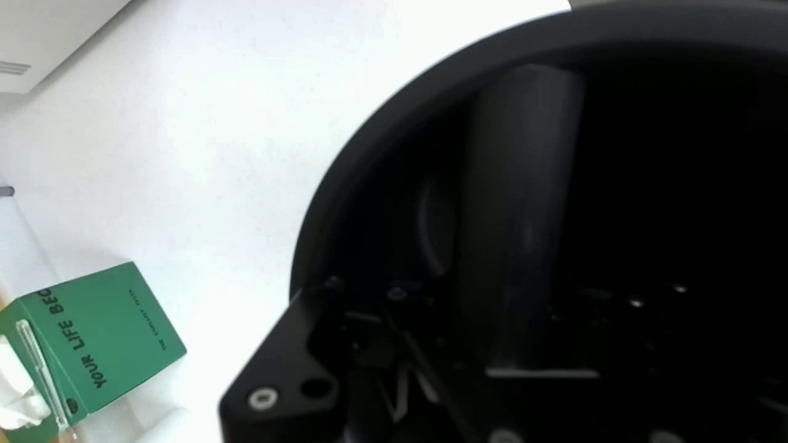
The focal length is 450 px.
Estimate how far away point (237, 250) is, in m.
0.45
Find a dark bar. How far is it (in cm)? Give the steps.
Location: (529, 105)
Opposite edges: (460, 209), (561, 224)
Size in pixels = √((561 − 460)² + (224 − 209)²) = 102 px
Physical size ≈ 2.8 cm
Distance = focal length × physical size ÷ size in pixels = 450 × 2.8 ÷ 102 = 12.4 cm
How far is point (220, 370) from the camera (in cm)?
48.5
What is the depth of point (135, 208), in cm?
47.8
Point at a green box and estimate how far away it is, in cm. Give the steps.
Location: (108, 340)
Opposite edges: (34, 293), (104, 405)
Size in pixels = √((104 − 34)² + (405 − 293)²) = 132 px
Physical size ≈ 11.6 cm
Distance = focal length × physical size ÷ size in pixels = 450 × 11.6 ÷ 132 = 39.5 cm
